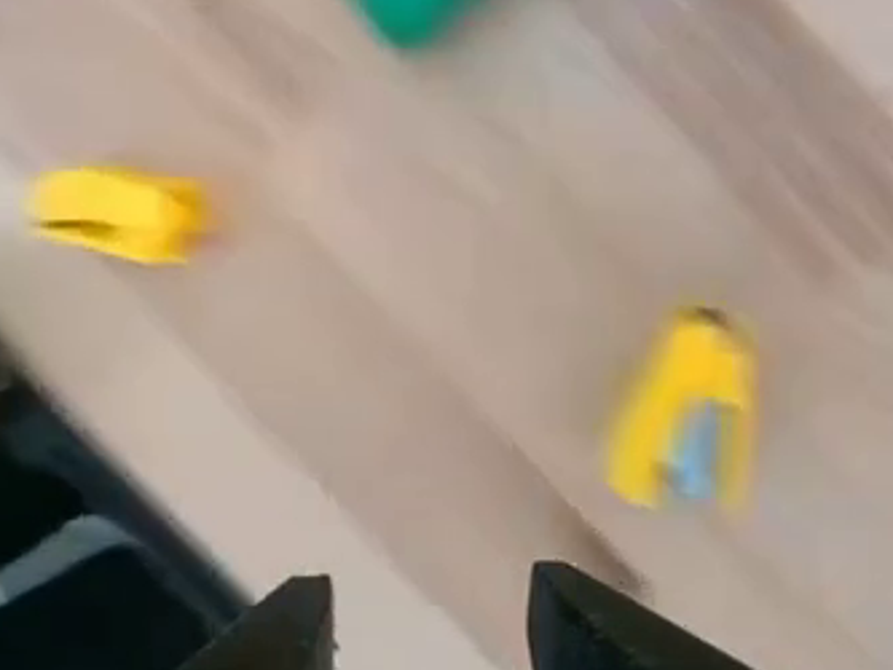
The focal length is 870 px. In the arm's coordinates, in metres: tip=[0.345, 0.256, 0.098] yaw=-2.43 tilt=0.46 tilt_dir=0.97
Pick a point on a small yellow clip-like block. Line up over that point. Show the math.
Small yellow clip-like block: pixel (122, 213)
Going straight down, the gripper lands at: (587, 355)
Error right in the picture ≈ -0.100 m
Error up in the picture ≈ 0.026 m
Picture right, in the arm's axes = (cos(yaw), sin(yaw)) = (cos(-2.43), sin(-2.43)) = (-0.757, -0.653)
Picture up, in the arm's axes = (-sin(yaw), cos(yaw)) = (0.653, -0.757)
Move = error right · picture right + error up · picture up = -0.100 · (-0.757, -0.653) + 0.026 · (0.653, -0.757) = (0.093, 0.046) m
New position = tip + move = (0.345, 0.256) + (0.093, 0.046) = (0.438, 0.302) m
Distance to move = √(0.093² + 0.046²) = 0.104 m
Lined up before moving (within 0.02 m)? 0.104 ≥ 0.02, so no
